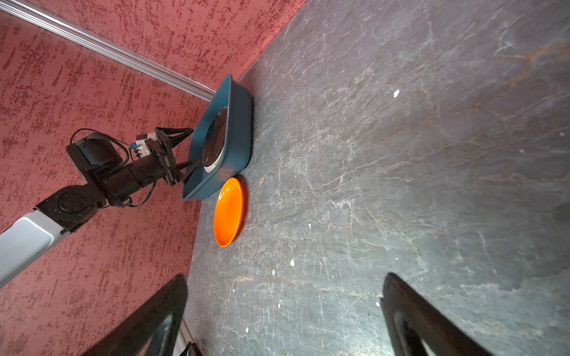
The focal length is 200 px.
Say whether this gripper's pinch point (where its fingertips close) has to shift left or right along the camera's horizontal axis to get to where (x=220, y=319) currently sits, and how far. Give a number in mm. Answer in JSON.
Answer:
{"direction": "left", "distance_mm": 127}

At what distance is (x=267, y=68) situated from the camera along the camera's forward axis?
499 millimetres

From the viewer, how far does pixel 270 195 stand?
1.216 feet

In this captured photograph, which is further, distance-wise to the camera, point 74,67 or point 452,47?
point 74,67

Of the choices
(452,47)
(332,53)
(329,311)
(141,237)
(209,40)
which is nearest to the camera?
(452,47)

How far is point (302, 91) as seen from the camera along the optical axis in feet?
1.174

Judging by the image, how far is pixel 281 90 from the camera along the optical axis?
16.47 inches

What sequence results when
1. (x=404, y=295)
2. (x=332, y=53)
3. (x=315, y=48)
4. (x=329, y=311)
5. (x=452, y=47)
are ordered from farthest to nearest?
(x=315, y=48) > (x=332, y=53) > (x=329, y=311) > (x=452, y=47) > (x=404, y=295)

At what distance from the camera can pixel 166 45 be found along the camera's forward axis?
614 millimetres

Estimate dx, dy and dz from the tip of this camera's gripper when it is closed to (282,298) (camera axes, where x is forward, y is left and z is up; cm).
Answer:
(19.4, -0.2, -11.8)

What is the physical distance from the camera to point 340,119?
272 millimetres

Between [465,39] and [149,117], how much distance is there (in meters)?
0.804

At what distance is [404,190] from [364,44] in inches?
7.56

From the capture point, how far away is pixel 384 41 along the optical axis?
9.54 inches

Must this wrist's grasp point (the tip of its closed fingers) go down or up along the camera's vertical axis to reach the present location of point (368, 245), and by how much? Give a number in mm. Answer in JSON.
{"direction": "down", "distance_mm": 20}

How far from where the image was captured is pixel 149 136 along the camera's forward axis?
508mm

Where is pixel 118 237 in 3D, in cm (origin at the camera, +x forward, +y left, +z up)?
(60.0, 48.9, -18.1)

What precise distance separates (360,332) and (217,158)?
0.404m

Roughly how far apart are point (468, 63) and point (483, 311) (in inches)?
7.09

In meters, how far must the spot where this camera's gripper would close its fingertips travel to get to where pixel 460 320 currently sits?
0.146

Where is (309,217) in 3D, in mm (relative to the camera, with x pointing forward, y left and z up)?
(280, -39, -59)

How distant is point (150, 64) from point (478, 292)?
902 mm

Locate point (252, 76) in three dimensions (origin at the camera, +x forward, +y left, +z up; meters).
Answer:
(0.572, 0.083, 0.259)

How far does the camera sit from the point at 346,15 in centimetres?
30.7

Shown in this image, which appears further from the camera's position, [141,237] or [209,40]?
[141,237]

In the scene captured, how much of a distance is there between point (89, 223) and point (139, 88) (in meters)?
0.422

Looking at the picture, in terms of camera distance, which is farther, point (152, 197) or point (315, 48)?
point (152, 197)
